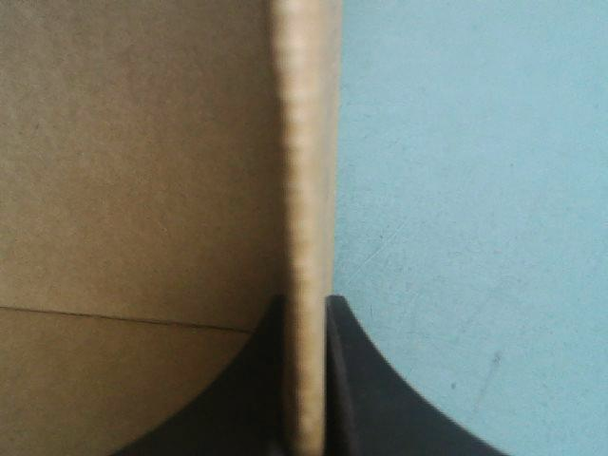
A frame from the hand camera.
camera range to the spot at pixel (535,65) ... 38.4 cm
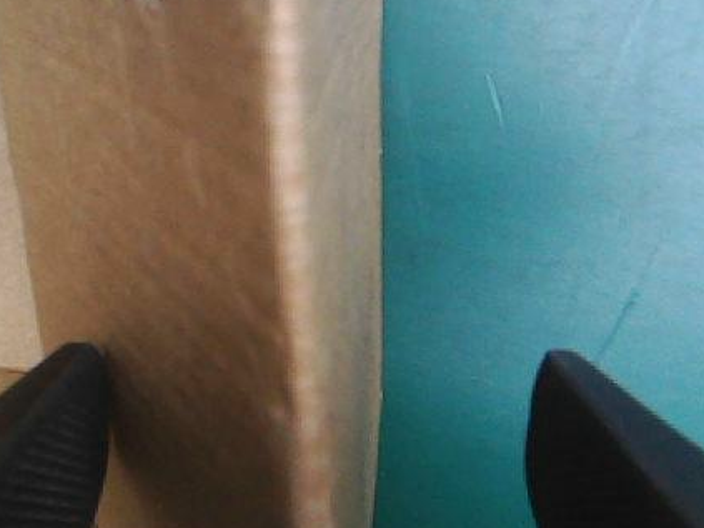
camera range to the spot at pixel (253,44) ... 7.4 cm
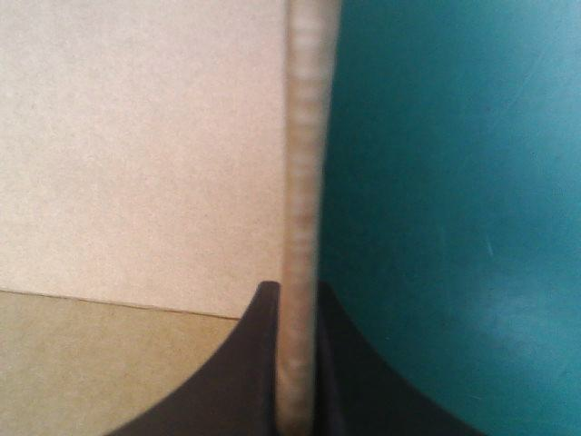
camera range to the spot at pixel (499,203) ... 17.8 cm
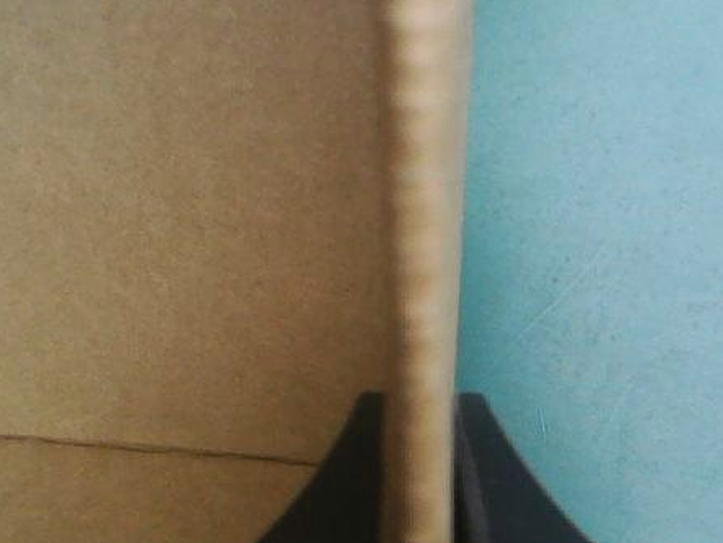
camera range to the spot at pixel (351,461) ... 9.8 cm
